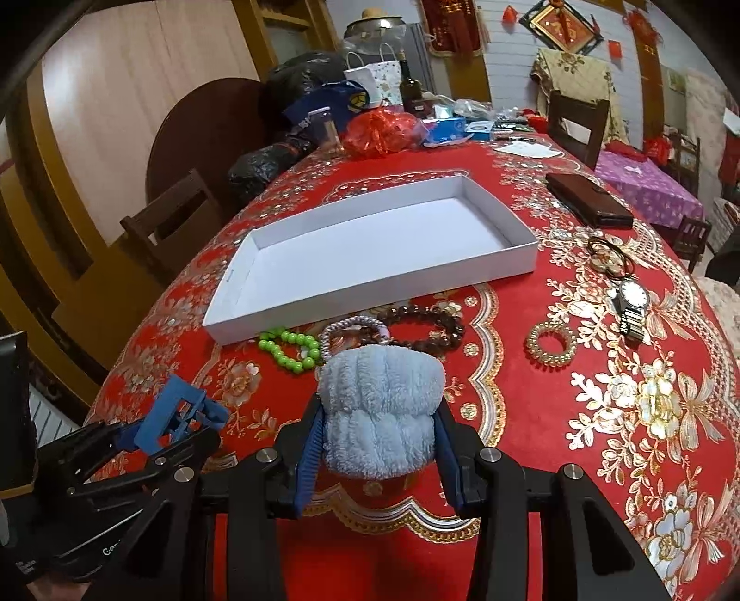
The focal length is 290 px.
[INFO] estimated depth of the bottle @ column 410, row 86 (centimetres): 71
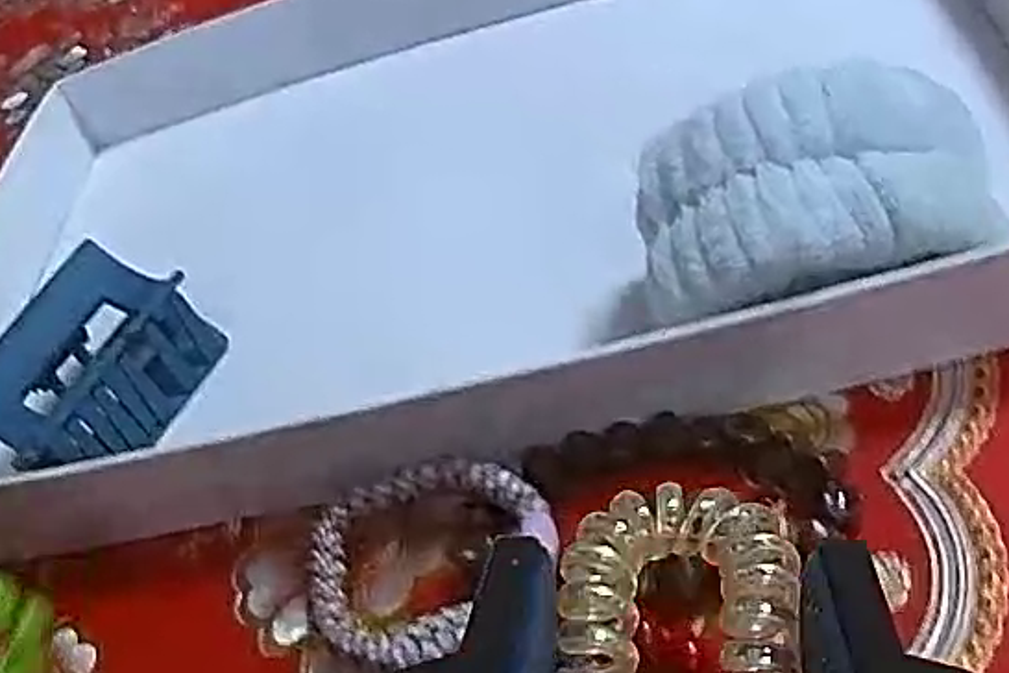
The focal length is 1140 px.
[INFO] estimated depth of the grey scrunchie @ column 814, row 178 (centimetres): 23
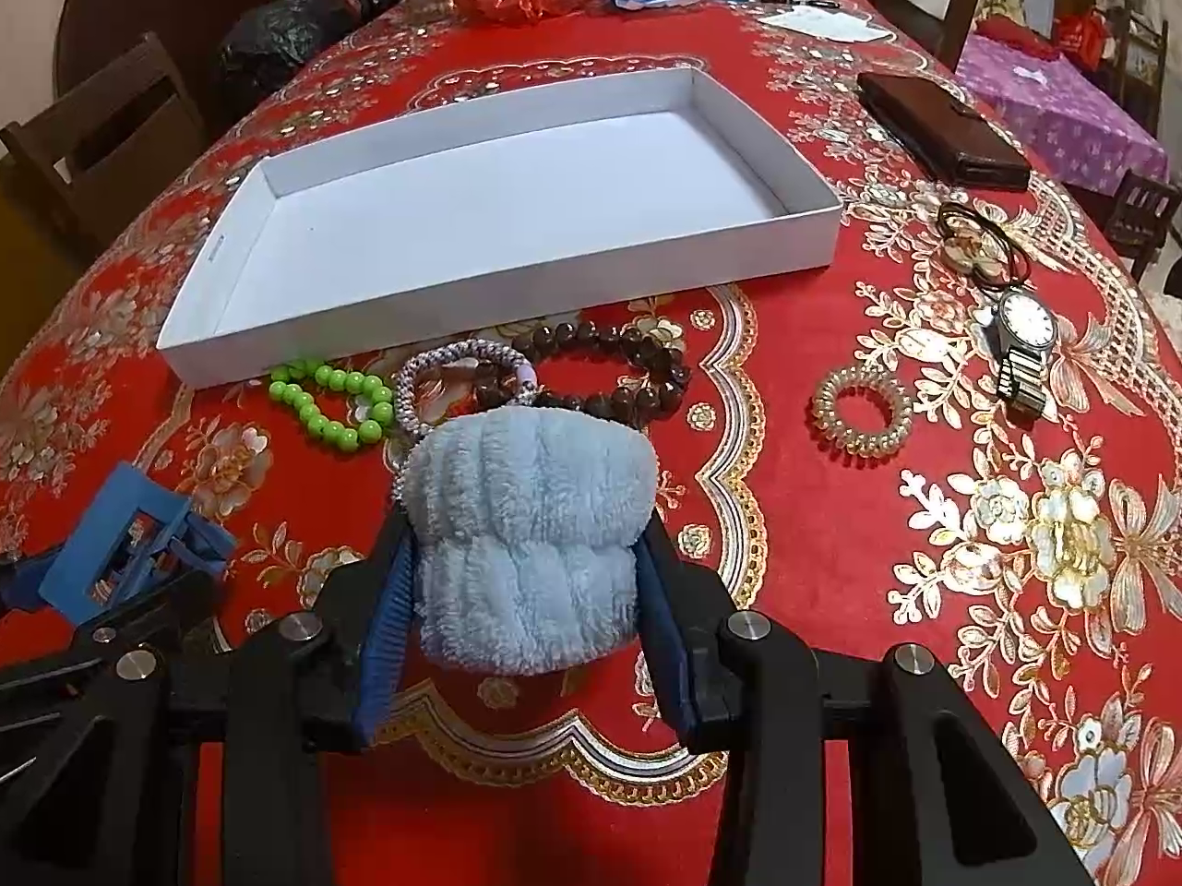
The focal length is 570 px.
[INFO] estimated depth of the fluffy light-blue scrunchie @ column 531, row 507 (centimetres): 10
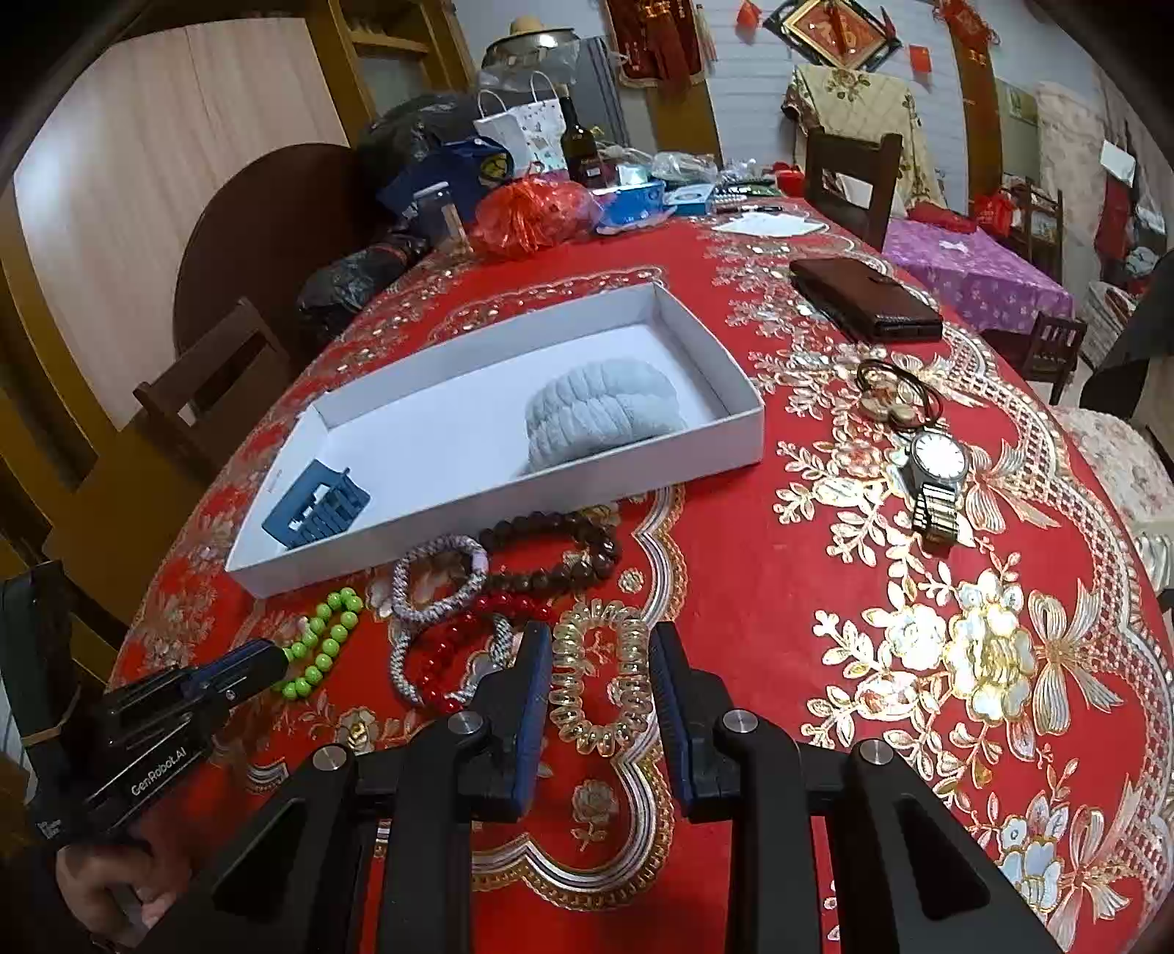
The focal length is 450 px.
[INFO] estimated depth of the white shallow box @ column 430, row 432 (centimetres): 32
